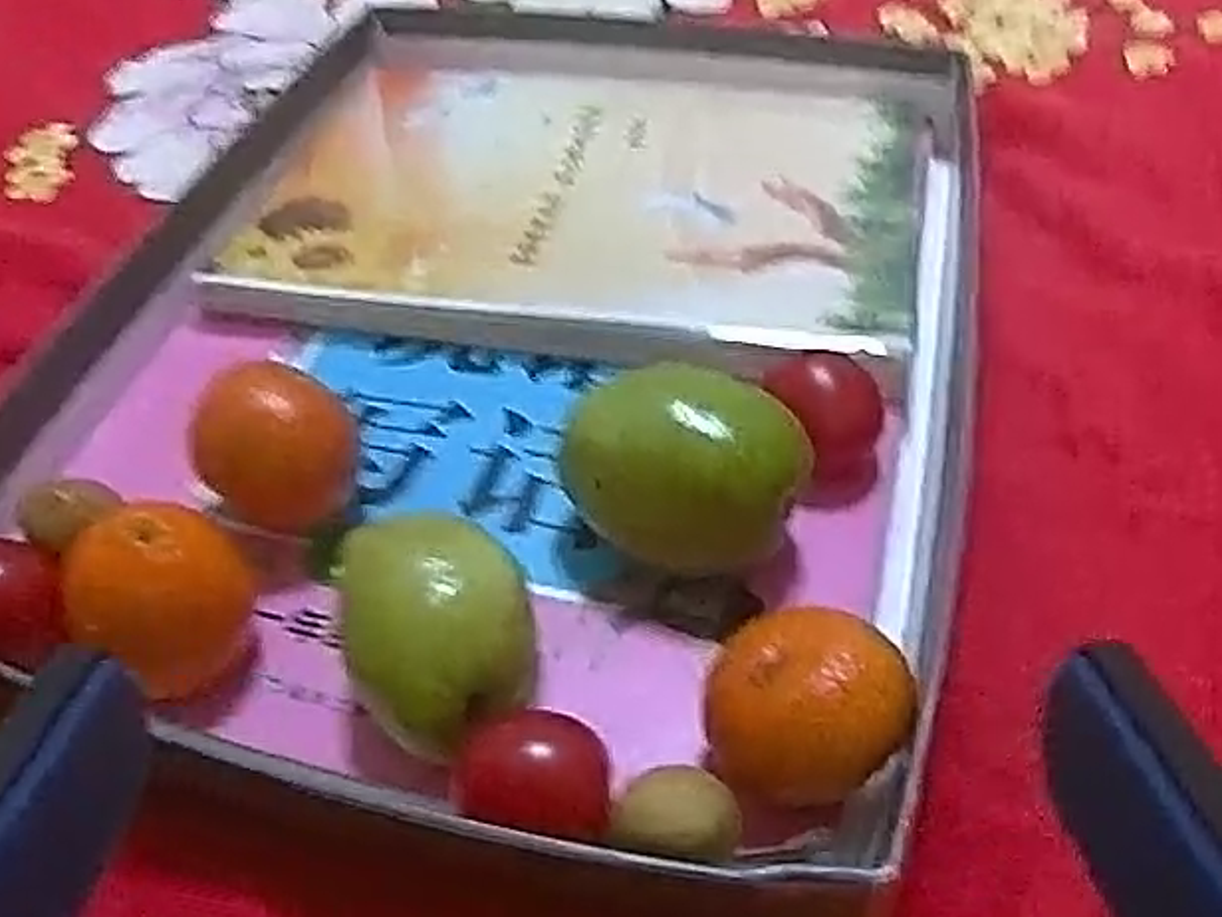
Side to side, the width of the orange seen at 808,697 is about 3.8 centimeters.
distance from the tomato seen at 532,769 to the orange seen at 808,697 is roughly 4.9 centimeters
